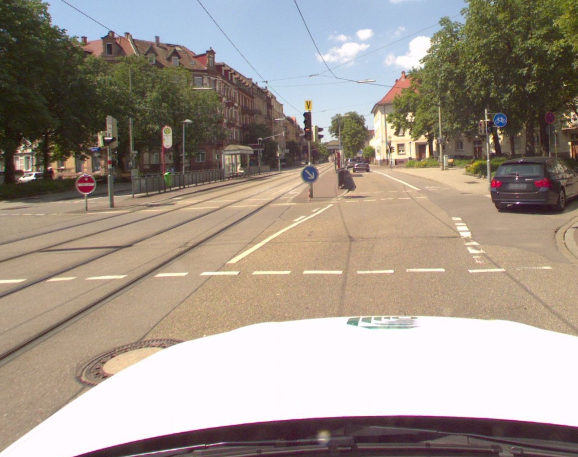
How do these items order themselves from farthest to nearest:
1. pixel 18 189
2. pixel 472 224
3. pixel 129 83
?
pixel 129 83 → pixel 18 189 → pixel 472 224

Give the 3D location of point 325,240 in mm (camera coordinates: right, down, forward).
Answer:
(758, 215, 8450)

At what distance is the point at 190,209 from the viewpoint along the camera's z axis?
15997mm

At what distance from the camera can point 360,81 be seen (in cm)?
3670

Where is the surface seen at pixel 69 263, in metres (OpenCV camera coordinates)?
(-3.38, 0.46, 8.04)

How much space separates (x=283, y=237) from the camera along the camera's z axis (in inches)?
348

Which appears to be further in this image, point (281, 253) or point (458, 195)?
point (458, 195)

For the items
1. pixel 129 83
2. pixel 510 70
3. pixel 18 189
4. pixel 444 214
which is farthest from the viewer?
pixel 129 83

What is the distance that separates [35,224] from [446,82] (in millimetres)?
20220

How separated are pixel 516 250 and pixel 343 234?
11.5ft

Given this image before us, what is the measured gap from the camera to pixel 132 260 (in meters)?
7.87

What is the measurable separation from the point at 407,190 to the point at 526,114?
39.3 ft

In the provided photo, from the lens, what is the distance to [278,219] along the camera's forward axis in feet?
39.0

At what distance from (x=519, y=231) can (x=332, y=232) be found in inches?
150

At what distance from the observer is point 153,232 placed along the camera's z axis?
36.2ft

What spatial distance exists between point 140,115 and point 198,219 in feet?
109

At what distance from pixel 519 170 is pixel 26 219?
15777mm

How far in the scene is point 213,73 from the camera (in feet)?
226

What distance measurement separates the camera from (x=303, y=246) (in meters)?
7.96

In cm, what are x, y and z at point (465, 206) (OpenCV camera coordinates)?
(529, -56, 1229)

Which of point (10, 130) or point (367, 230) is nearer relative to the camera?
point (367, 230)

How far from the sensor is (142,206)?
18.4 meters

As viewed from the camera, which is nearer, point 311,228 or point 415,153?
point 311,228
